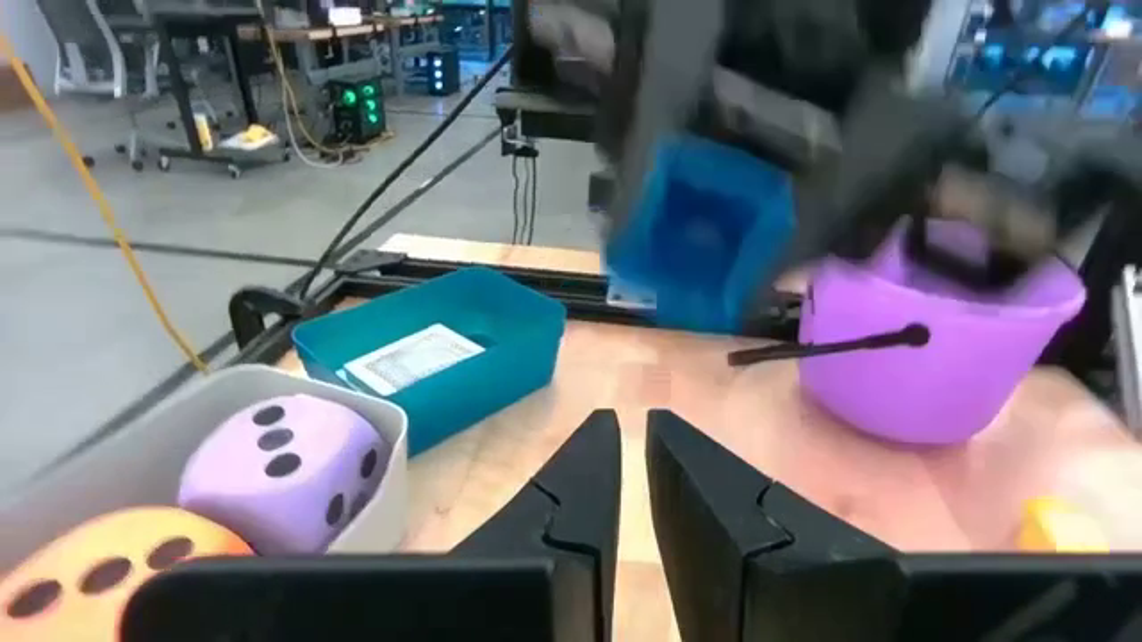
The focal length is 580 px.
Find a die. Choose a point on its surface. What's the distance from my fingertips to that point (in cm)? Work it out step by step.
Where the fingertips would meet: at (629, 427), depth ~ 11.0 cm
Die: at (282, 473), depth ~ 28.6 cm
Ahead = object depth - fingertip depth = 28.6 - 11.0 = 17.6 cm
Right of the fingertips ~ -15.6 cm
Down from the fingertips ~ 5.4 cm
Distance = sqrt(ahead**2 + right**2 + down**2) = sqrt(17.6**2 + (-15.6)**2 + 5.4**2) = 24.1 cm
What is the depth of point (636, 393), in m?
0.489
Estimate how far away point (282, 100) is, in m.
4.276
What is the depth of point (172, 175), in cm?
384.0
